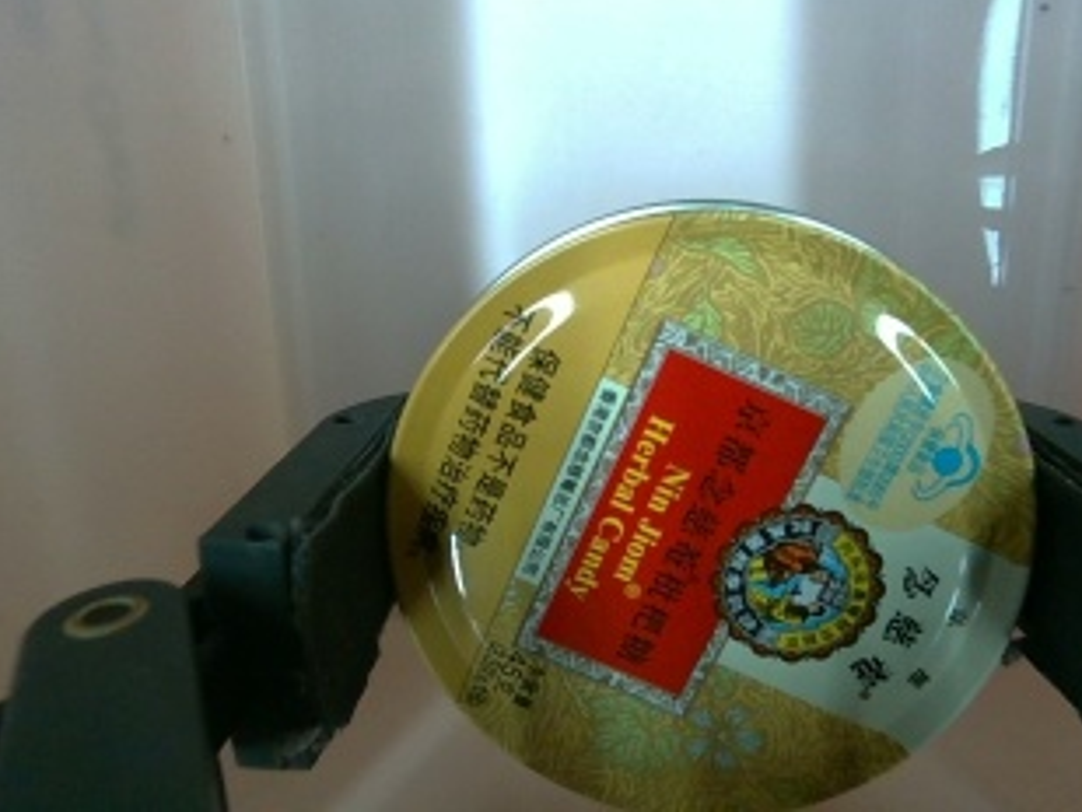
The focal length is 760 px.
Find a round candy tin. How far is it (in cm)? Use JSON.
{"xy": [712, 505], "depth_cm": 6.9}
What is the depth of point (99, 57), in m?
0.129
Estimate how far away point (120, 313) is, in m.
0.139
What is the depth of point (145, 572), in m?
0.149
